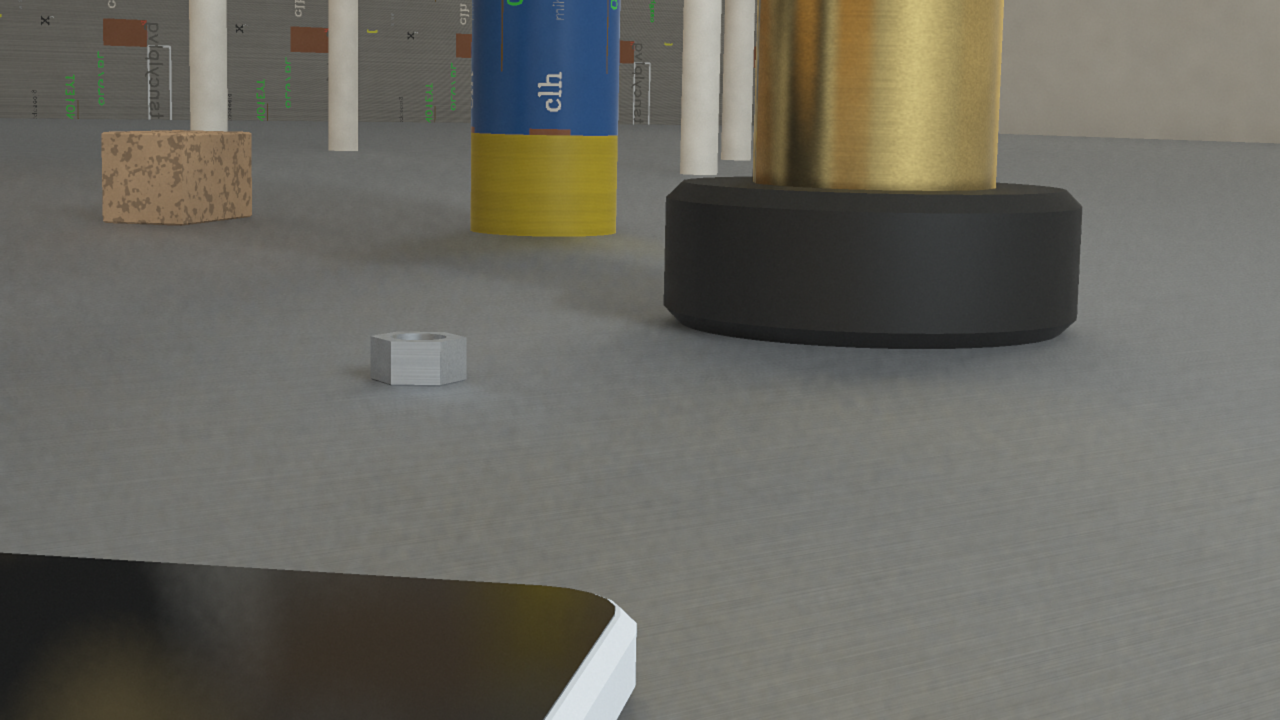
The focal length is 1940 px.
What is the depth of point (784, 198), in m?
0.440
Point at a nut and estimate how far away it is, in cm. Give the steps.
Position in the image: (418, 358)
Opposite edges: (371, 358), (466, 358)
Span in pixels = 466 - 371 = 95 px
Actual span: about 1.8 cm
Depth = focal length * actual span / span in pixels = 1940 * 1.8 / 95 = 36.8 cm
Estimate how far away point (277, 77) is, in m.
3.696
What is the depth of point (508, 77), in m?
0.766
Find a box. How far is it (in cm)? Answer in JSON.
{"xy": [176, 176], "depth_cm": 78.8}
